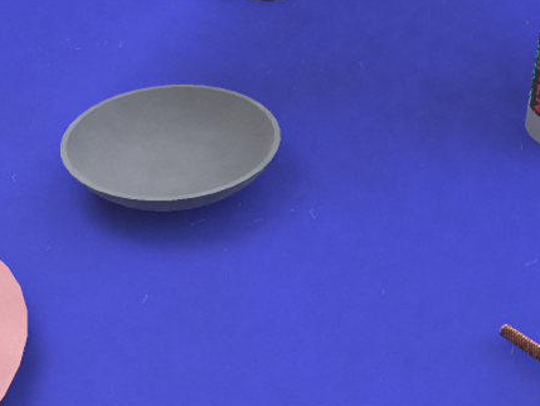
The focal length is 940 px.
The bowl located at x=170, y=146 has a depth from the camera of 53 cm.
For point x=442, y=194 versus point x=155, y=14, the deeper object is point x=155, y=14.
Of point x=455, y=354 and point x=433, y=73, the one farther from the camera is point x=433, y=73.
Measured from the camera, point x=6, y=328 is 39 cm away.
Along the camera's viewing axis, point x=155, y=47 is 64 cm out.
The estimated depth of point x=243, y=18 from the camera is 67 cm.
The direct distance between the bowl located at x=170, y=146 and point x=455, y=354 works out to 21 cm.
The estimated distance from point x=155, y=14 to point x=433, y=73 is 21 cm.
